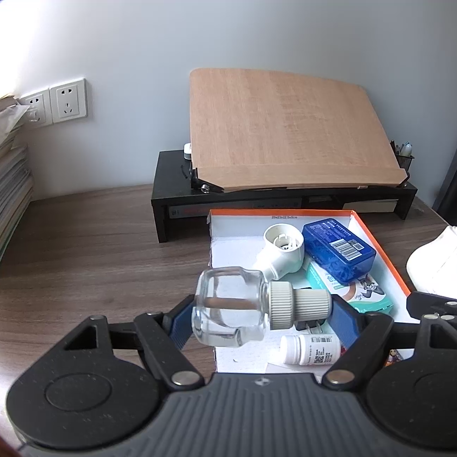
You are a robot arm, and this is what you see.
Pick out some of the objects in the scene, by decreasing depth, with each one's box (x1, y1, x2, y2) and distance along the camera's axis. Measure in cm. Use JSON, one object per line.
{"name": "white cardboard box", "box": [209, 209, 419, 378], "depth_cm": 40.1}
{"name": "white electrical outlet", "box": [50, 78, 87, 123], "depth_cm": 35.8}
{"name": "white plastic pipe fitting", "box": [252, 224, 304, 282], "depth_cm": 31.1}
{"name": "teal and white box", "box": [302, 255, 393, 314], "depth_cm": 29.4}
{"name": "blue box", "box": [302, 218, 376, 284], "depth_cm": 29.2}
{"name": "white pill bottle", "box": [279, 334, 341, 366], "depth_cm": 23.1}

